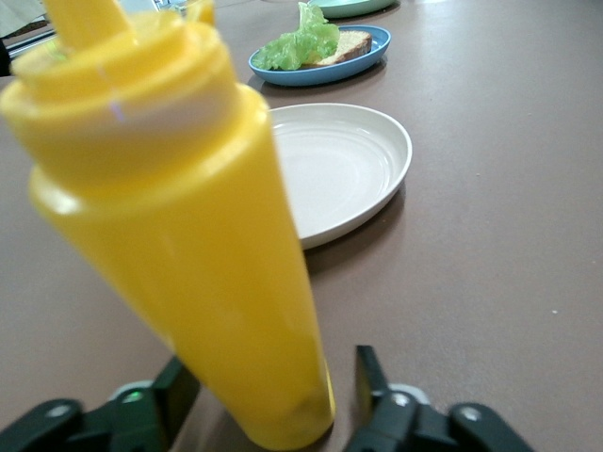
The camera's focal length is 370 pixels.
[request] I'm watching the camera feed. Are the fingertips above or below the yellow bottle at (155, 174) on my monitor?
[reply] The fingertips appear below the yellow bottle at (155, 174) in the camera image.
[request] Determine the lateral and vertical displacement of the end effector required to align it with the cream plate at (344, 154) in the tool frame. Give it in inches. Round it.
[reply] Move the gripper 2 inches right and 4 inches up.
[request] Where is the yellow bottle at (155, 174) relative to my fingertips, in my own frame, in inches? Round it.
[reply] Left 1 inch, up 3 inches, back 4 inches.
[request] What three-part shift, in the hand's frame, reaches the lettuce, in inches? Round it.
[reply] Right 1 inch, up 10 inches, forward 13 inches.
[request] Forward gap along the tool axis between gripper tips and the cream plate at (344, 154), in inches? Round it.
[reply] Approximately 6 inches.
